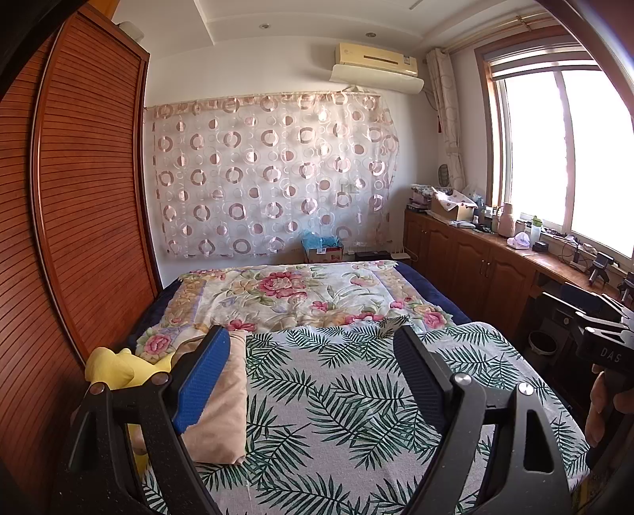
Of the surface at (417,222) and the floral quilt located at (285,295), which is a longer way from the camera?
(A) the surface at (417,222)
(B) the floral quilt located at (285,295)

(A)

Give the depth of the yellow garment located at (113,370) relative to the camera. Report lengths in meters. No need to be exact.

0.4 meters.

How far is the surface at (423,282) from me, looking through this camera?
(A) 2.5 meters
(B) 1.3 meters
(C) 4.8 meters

(B)

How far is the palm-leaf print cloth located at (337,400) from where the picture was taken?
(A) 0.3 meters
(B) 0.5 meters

(A)

